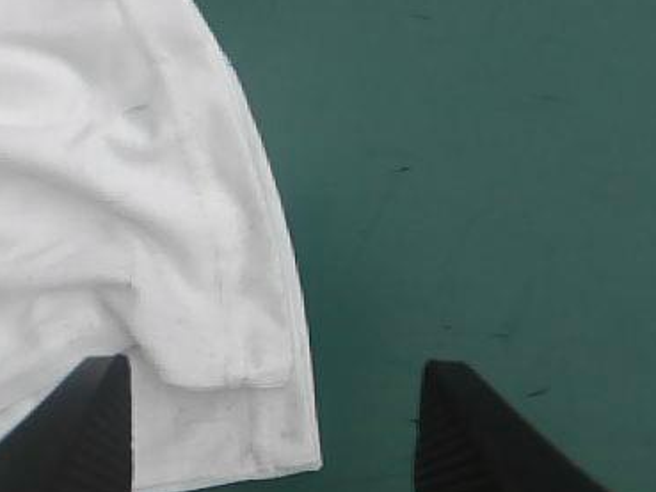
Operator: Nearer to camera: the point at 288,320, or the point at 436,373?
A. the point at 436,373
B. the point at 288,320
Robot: A.
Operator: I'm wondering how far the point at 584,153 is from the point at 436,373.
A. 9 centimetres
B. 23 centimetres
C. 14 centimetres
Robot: B.
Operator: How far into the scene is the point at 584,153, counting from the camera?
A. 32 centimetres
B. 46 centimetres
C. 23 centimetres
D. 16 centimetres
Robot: A.
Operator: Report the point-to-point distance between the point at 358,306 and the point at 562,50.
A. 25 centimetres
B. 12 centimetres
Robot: B.
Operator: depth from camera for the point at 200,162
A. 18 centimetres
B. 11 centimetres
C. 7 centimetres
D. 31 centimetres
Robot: D.
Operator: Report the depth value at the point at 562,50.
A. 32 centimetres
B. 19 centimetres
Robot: A.
